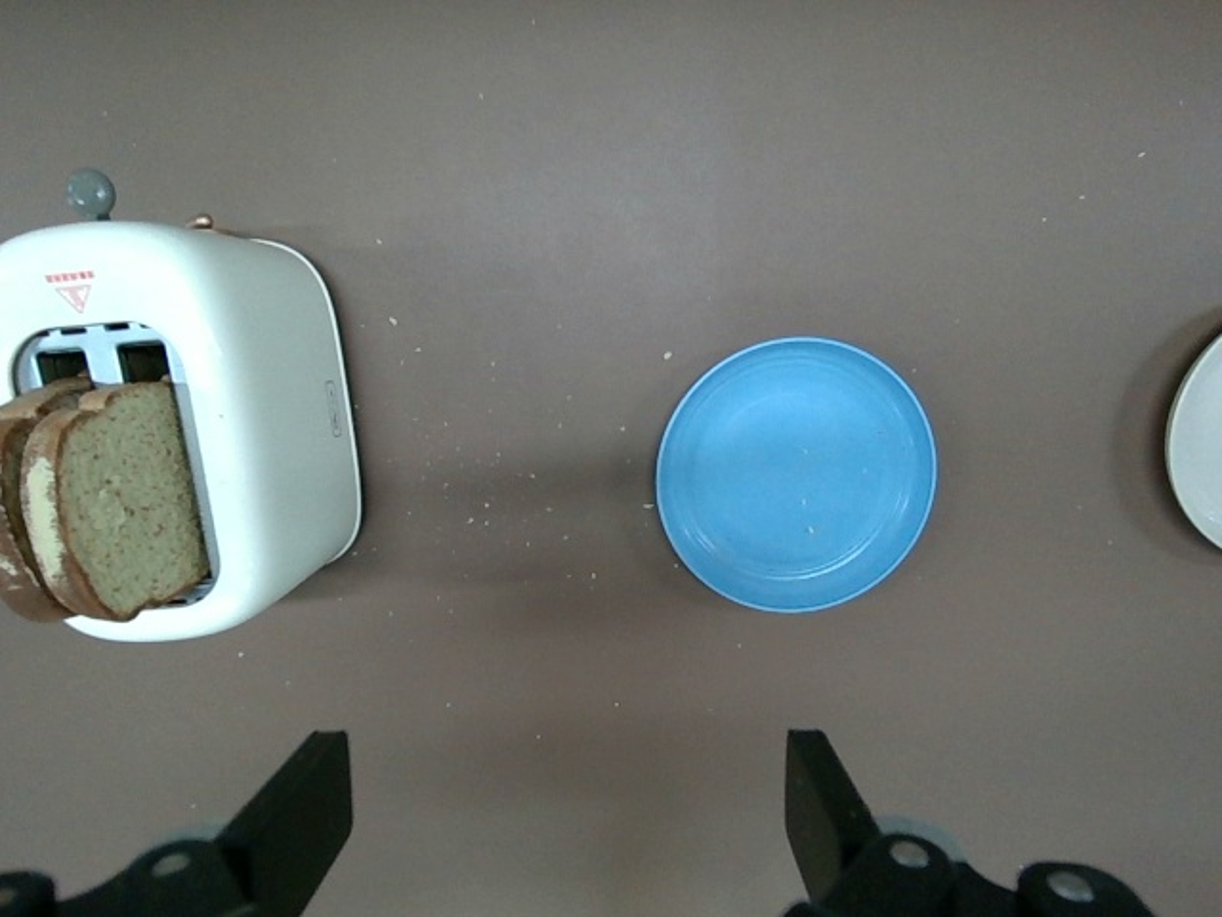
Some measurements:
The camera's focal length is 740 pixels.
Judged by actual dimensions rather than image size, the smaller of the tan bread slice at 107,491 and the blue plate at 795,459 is the tan bread slice.
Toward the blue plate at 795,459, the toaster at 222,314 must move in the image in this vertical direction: down.
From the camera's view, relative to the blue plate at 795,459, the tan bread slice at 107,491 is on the left.
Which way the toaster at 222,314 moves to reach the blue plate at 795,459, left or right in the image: right.
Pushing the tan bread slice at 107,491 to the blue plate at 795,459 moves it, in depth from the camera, farther
